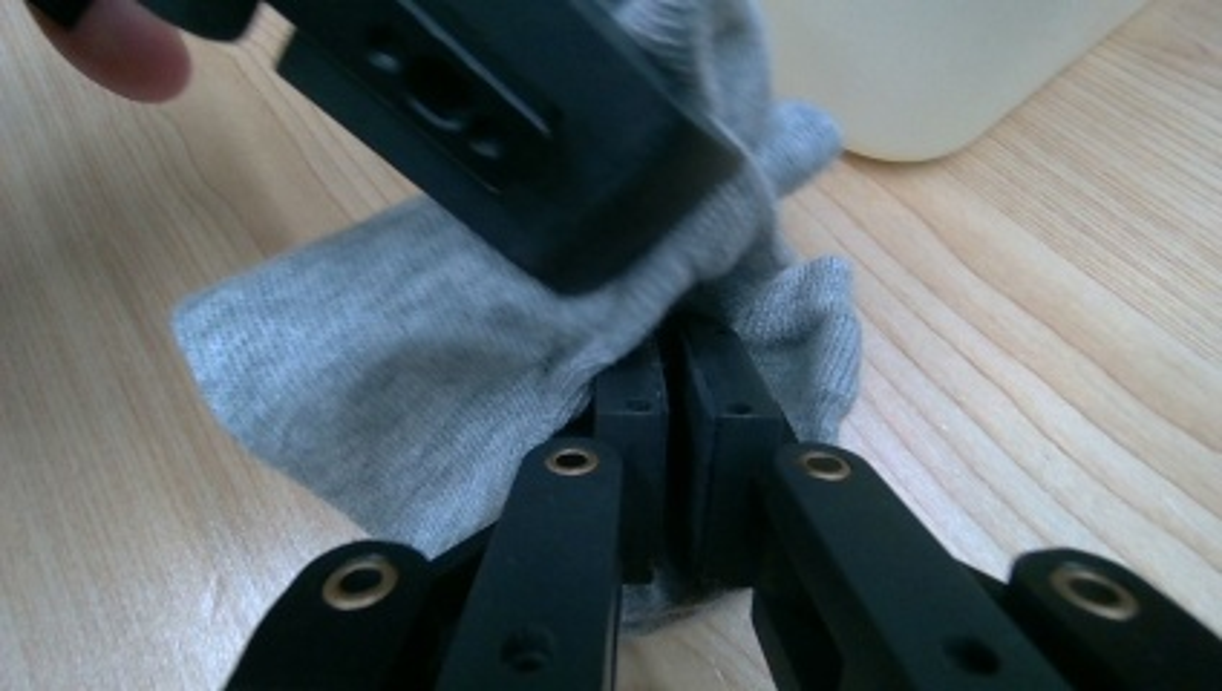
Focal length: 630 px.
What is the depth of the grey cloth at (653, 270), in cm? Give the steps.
Physical span ≈ 8.1 cm
Endpoints: (327, 499), (837, 142)
Span in pixels = √((837 - 327)² + (499 - 142)²) = 623 px
Distance from the camera = focal length × physical span / span in pixels = 630 × 8.1 / 623 = 8.2 cm
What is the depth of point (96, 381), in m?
0.120
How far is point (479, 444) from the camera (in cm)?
8.0
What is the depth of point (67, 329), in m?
0.125
